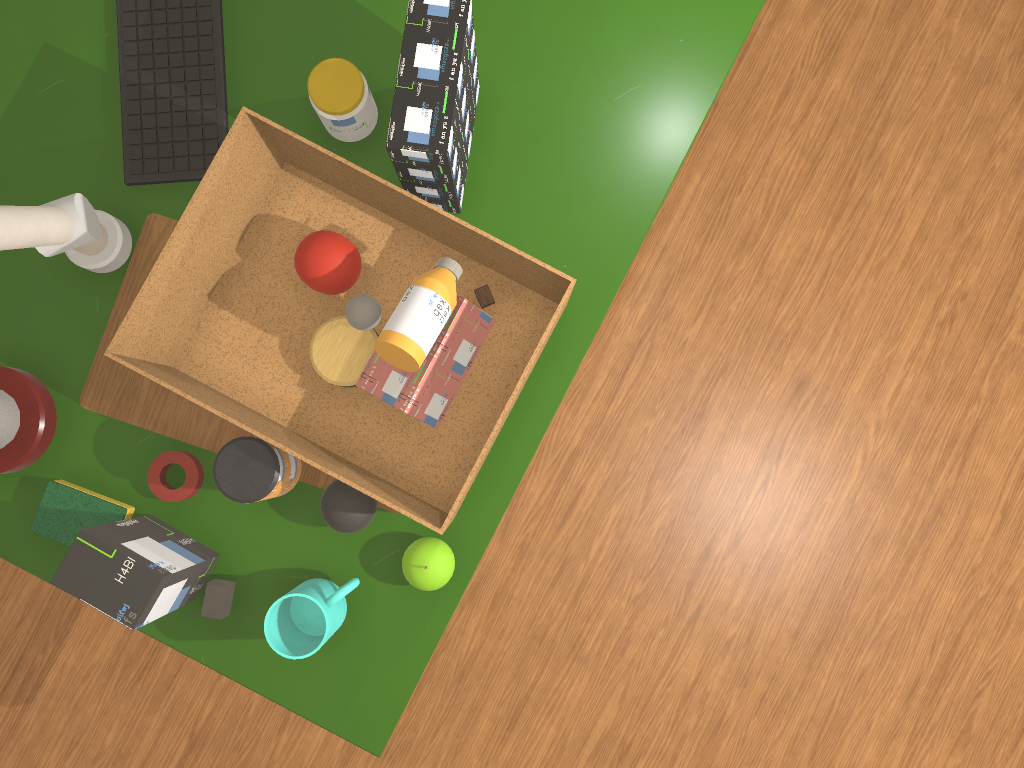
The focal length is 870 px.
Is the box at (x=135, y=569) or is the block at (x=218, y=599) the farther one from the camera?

the block

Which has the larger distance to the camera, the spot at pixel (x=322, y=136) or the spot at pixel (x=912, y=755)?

the spot at pixel (x=912, y=755)

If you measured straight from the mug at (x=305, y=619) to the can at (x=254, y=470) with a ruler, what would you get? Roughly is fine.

215 mm

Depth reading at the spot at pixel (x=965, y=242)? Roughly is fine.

1758 mm

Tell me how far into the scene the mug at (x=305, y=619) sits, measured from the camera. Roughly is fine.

1056 mm

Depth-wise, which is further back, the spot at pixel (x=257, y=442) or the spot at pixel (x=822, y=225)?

the spot at pixel (x=822, y=225)

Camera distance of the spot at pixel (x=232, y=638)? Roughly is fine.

1058 mm

